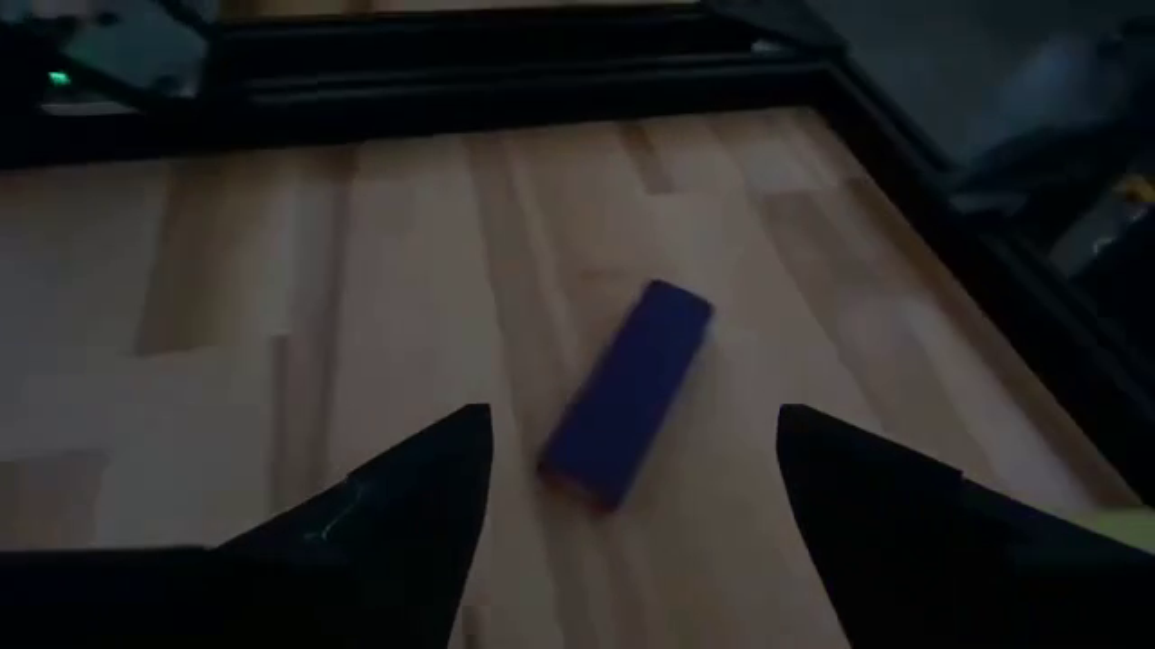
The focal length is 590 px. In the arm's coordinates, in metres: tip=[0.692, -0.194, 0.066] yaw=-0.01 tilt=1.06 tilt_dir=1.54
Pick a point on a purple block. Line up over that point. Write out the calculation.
Purple block: pixel (630, 392)
Going straight down, the gripper lands at: (610, 546)
Gap right in the image ≈ 0.006 m
Gap up in the image ≈ 0.040 m
Image right, in the arm's axes = (cos(yaw), sin(yaw)) = (cos(-0.01), sin(-0.01)) = (1.000, -0.010)
Image up, in the arm's axes = (-sin(yaw), cos(yaw)) = (0.010, 1.000)
Move = gap right * image right + gap up * image up = 0.006 * (1.000, -0.010) + 0.040 * (0.010, 1.000) = (0.006, 0.040) m
New position = tip + move = (0.692, -0.194) + (0.006, 0.040) = (0.698, -0.154) m
Distance to move = sqrt(0.006^2 + 0.040^2) = 0.040 m
Lined up before moving (within 0.02 m)? 0.040 >= 0.02, so no
